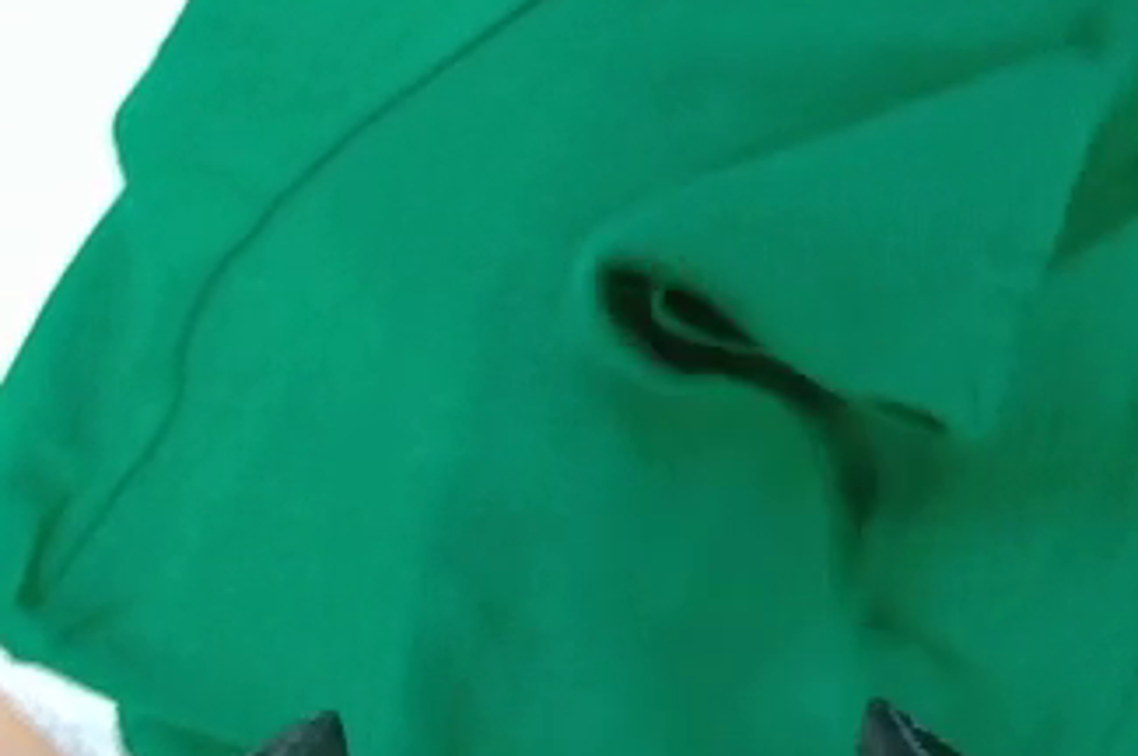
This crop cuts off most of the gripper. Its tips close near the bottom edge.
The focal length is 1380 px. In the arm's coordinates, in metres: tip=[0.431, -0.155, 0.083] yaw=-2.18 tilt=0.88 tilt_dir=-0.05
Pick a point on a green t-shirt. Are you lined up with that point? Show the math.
Green t-shirt: at (1027, 236)
Spot straight below the gripper: (825, 646)
Error right in the image ≈ 0.028 m
Error up in the image ≈ 0.056 m
Image right, in the arm's axes = (cos(yaw), sin(yaw)) = (cos(-2.18), sin(-2.18)) = (-0.572, -0.820)
Image up, in the arm's axes = (-sin(yaw), cos(yaw)) = (0.820, -0.572)
Move = error right × image right + error up × image up = 0.028 × (-0.572, -0.820) + 0.056 × (0.820, -0.572) = (0.030, -0.055) m
Target = tip + move = (0.431, -0.155) + (0.030, -0.055) = (0.461, -0.210) m
Distance to move = √(0.030² + (-0.055)²) = 0.063 m
Lined up (within 0.02 m)? 0.063 ≥ 0.02, so no
